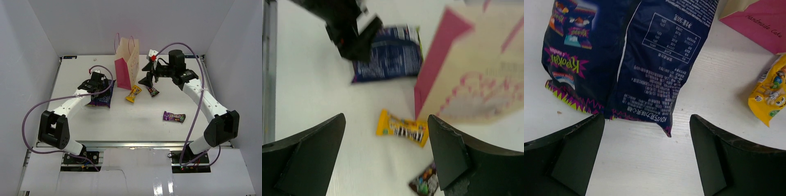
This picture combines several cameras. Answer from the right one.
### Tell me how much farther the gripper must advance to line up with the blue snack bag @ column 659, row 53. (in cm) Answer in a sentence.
The forward distance from the fingertips along the gripper's pointing direction to the blue snack bag @ column 659, row 53 is 7.4 cm.

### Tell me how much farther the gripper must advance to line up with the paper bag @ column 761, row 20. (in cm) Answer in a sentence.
The forward distance from the fingertips along the gripper's pointing direction to the paper bag @ column 761, row 20 is 11.6 cm.

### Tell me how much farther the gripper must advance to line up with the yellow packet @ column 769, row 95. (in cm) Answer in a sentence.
The forward distance from the fingertips along the gripper's pointing direction to the yellow packet @ column 769, row 95 is 6.6 cm.

